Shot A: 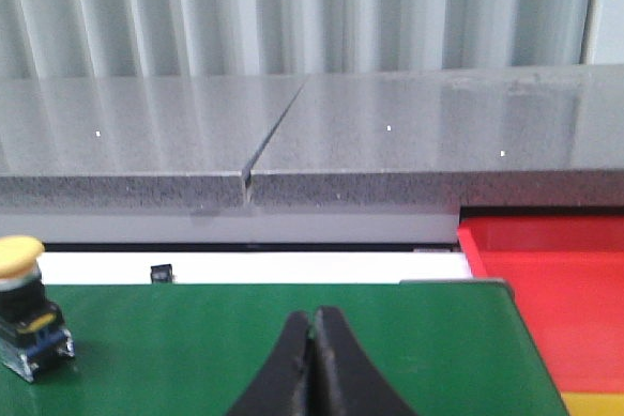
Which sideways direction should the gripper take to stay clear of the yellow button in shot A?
right
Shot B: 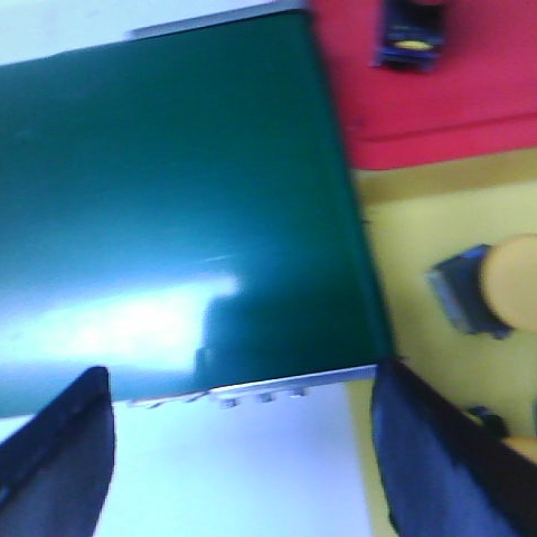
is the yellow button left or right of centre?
right
